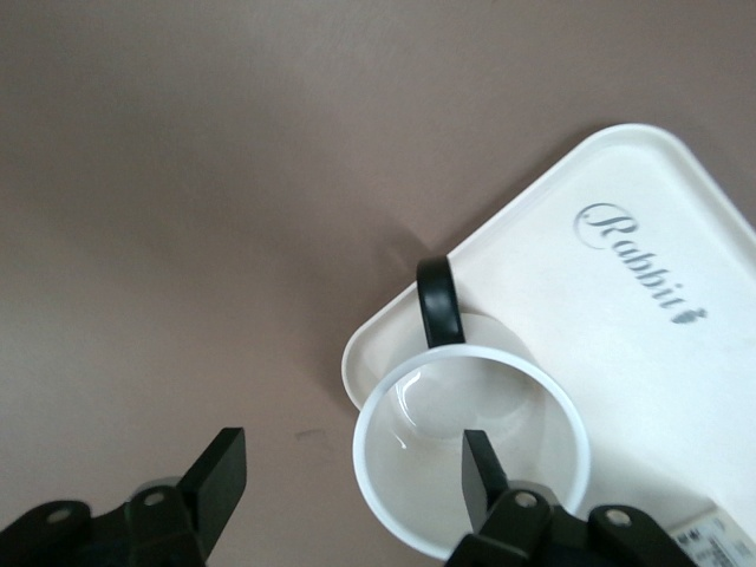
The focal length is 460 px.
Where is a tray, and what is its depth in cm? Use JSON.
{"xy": [618, 265], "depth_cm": 24.5}
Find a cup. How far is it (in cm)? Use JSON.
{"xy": [476, 378], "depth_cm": 26.4}
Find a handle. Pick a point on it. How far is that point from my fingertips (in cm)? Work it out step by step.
Where the fingertips would meet: pixel (353, 461), depth ≈ 16.4 cm
Handle: pixel (440, 307), depth ≈ 19.5 cm
Forward = object depth - fingertip depth = 19.5 - 16.4 = 3.1 cm
Right of the fingertips ≈ 3.5 cm
Down from the fingertips ≈ -5.4 cm
Distance = sqrt(forward^2 + right^2 + down^2) = sqrt(3.1^2 + 3.5^2 + (-5.4)^2) = 7.1 cm
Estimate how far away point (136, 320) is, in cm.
29.1
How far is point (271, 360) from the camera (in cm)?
28.4
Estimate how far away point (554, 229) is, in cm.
24.6
